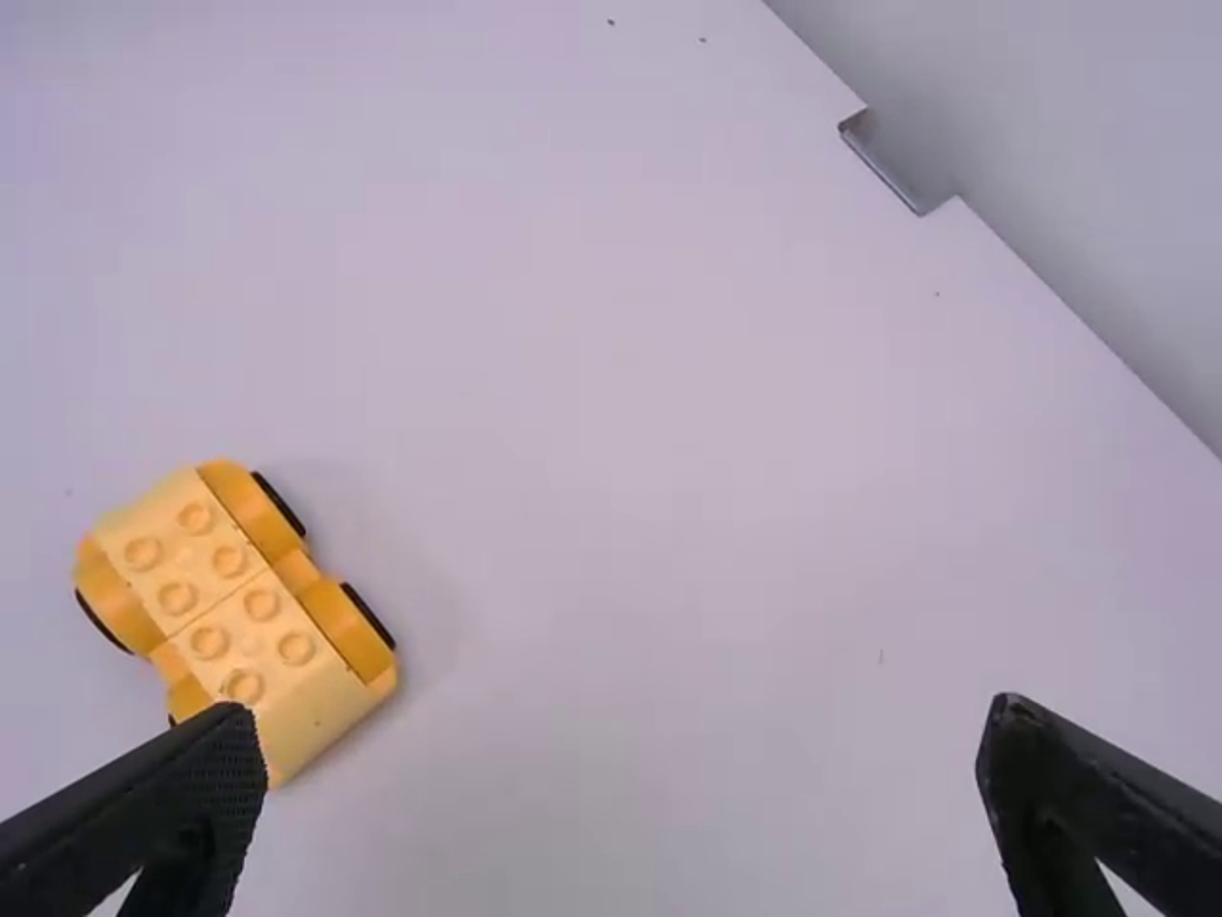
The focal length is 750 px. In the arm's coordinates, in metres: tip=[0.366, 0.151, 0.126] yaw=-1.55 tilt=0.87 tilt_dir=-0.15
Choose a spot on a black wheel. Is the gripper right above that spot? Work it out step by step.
Black wheel: pixel (83, 602)
Going straight down, the gripper lands at: (520, 769)
Gap right in the picture: about -0.128 m
Gap up in the picture: about 0.043 m
Picture right, in the arm's axes = (cos(yaw), sin(yaw)) = (cos(-1.55), sin(-1.55)) = (0.021, -1.000)
Picture up, in the arm's axes = (-sin(yaw), cos(yaw)) = (1.000, 0.021)
Move = gap right * picture right + gap up * picture up = -0.128 * (0.021, -1.000) + 0.043 * (1.000, 0.021) = (0.040, 0.129) m
Target = tip + move = (0.366, 0.151) + (0.040, 0.129) = (0.406, 0.280) m
Distance to move = sqrt(0.040^2 + 0.129^2) = 0.135 m
Lined up (within 0.02 m)? 0.135 >= 0.02, so no
